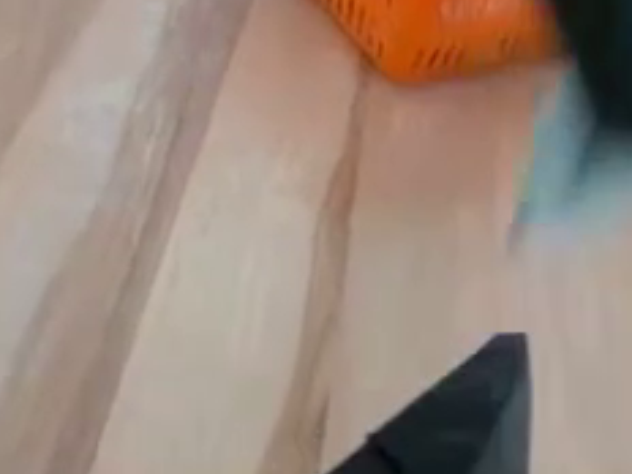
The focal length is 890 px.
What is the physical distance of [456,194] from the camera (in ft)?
0.952

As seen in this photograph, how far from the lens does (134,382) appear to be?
0.719 feet

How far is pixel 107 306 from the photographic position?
23.3 cm

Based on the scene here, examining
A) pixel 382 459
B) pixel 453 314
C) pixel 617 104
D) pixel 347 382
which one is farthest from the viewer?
pixel 453 314

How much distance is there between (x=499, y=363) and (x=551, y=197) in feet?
0.255

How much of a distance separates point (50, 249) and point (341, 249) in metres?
0.075

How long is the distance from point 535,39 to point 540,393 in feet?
0.530

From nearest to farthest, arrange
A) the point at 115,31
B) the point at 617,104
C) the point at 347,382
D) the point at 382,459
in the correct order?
the point at 382,459 → the point at 617,104 → the point at 347,382 → the point at 115,31

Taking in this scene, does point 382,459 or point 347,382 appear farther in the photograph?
point 347,382

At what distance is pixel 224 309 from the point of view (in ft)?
0.782

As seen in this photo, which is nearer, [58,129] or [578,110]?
[578,110]

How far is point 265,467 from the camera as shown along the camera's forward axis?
8.25 inches

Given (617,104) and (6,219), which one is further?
(6,219)

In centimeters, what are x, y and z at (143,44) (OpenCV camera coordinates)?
(-5.4, -6.3, 30.8)

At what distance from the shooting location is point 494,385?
8.7 centimetres

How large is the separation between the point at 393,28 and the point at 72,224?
0.124m

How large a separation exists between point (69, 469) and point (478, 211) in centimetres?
14.4

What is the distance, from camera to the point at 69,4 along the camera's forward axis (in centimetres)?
31.4

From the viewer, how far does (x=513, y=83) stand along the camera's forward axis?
13.59 inches

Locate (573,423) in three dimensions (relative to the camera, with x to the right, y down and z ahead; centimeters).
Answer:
(7.0, 5.1, 23.4)

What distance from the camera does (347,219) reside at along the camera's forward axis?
0.888 feet

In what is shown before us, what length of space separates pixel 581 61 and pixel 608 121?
0.039 ft

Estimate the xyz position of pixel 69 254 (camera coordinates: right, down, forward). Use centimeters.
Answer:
(-5.9, 0.4, 24.2)
